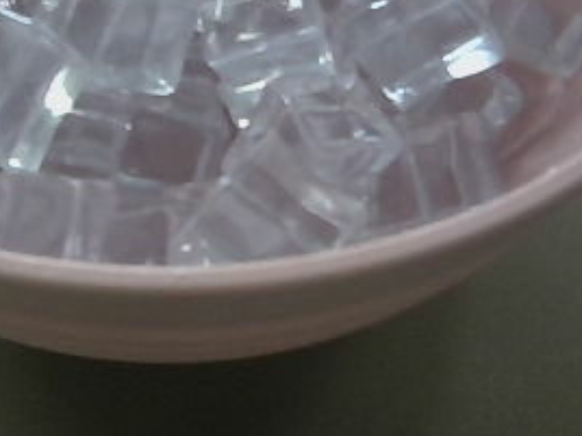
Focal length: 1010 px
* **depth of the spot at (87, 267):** 12.7 cm
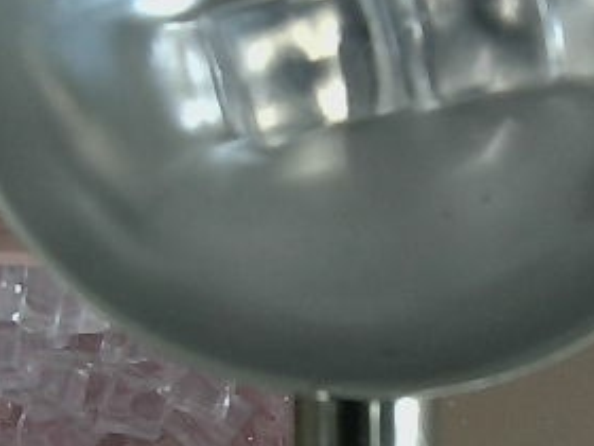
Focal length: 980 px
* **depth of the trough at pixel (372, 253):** 11.2 cm
